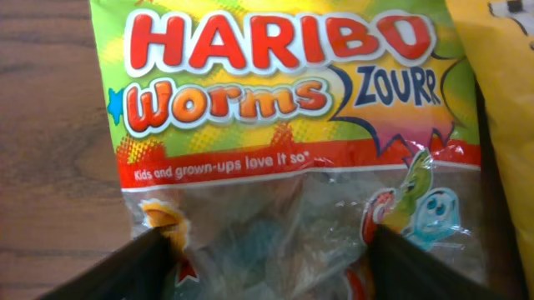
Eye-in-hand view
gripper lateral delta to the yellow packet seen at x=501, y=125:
Right 8.1 centimetres
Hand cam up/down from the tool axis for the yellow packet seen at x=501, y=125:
Up
